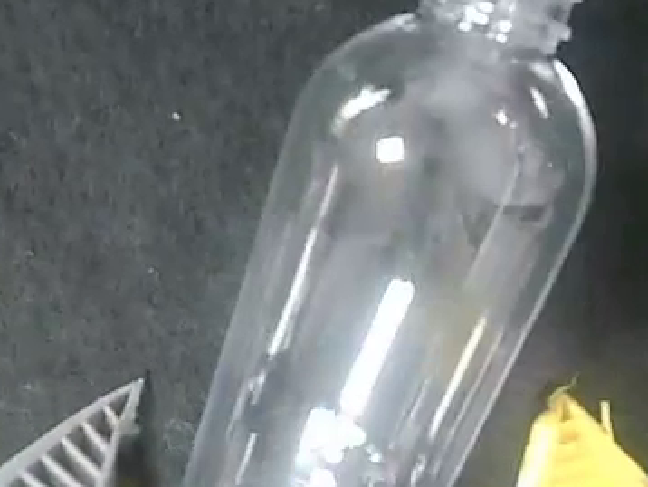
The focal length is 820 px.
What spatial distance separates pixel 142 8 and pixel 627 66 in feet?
0.320

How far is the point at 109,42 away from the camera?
0.596 ft

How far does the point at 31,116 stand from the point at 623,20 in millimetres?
129

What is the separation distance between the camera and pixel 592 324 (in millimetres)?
163

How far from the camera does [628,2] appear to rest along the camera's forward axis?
5.85 inches

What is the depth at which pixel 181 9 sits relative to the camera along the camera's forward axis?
175 millimetres

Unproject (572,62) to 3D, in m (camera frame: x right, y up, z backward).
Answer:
(0.044, 0.032, -0.154)

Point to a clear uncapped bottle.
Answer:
(408, 286)

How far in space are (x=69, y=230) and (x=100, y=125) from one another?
0.028 metres

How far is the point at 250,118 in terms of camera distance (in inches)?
6.87

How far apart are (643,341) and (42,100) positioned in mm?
140

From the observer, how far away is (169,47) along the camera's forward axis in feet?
0.583

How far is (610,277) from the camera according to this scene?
15.9 centimetres

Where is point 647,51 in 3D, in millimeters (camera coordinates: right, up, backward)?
(55, 33, -149)

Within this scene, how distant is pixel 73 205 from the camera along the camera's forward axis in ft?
0.638
